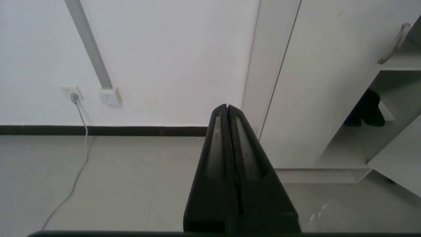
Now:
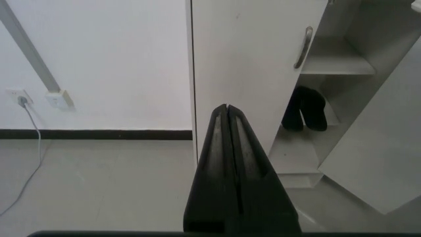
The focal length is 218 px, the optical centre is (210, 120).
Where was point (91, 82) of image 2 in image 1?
[144, 79]
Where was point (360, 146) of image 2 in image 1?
out of view
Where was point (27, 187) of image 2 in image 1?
[78, 182]
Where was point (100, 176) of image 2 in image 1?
[147, 172]
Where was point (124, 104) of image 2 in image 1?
[173, 101]
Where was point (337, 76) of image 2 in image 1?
[392, 73]
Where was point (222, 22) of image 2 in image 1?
[328, 19]
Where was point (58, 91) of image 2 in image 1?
[111, 87]
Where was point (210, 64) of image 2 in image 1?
[302, 60]
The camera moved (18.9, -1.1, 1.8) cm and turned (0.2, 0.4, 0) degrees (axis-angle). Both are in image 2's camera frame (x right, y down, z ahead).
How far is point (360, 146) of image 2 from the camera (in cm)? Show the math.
Match in image 1: out of view, so can't triangulate
Estimated depth ≈ 65.2 cm
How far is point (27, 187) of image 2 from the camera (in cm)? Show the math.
Match in image 1: (78, 182)
Lens distortion: small
Corrected for the turn = (78, 182) rotated by (-0.2, -0.4, 0) degrees = (76, 183)
Shift in x = 76 − 27 = 49 px
Pixels from centre = 76 − 210 = -134 px
Depth = (focal length × move right − pixels from centre × move ahead) ÷ shift = (218 × 18.9 − (-134) × 1.8) ÷ 49 = (4120.2 − (-241.2)) ÷ 49 = 4361.4 ÷ 49 = 89.0 cm
